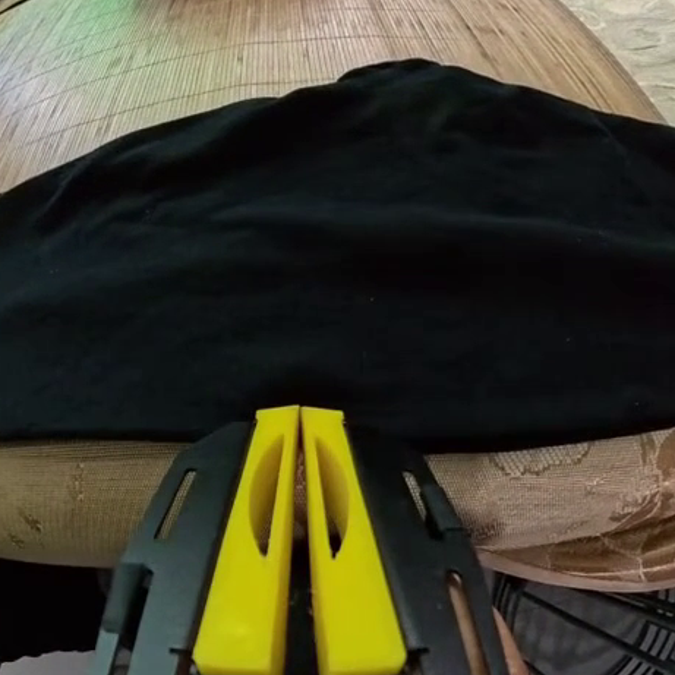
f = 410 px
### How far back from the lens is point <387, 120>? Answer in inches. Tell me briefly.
Seen from the camera, point <387, 120> lies at a depth of 10.4 inches.

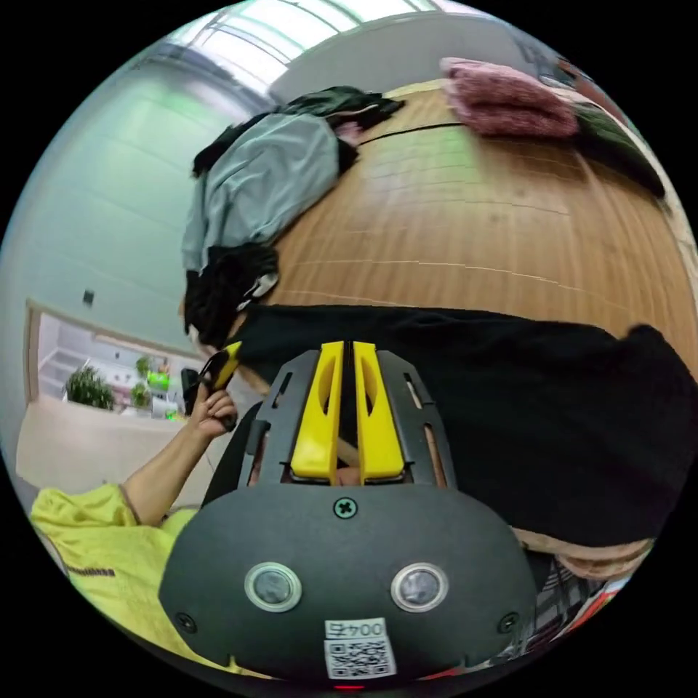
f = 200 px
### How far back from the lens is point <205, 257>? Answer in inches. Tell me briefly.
Seen from the camera, point <205, 257> lies at a depth of 23.1 inches.

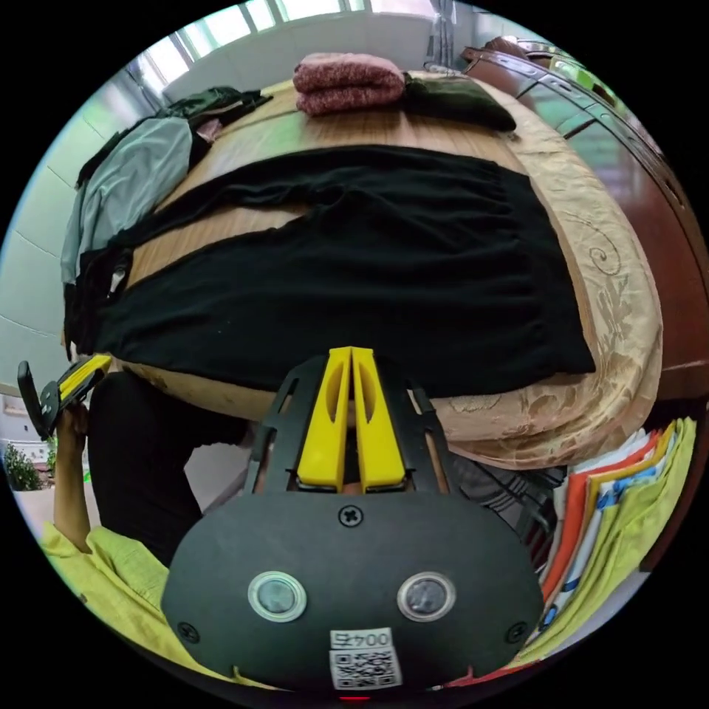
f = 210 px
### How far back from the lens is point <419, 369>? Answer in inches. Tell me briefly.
Seen from the camera, point <419, 369> lies at a depth of 8.1 inches.

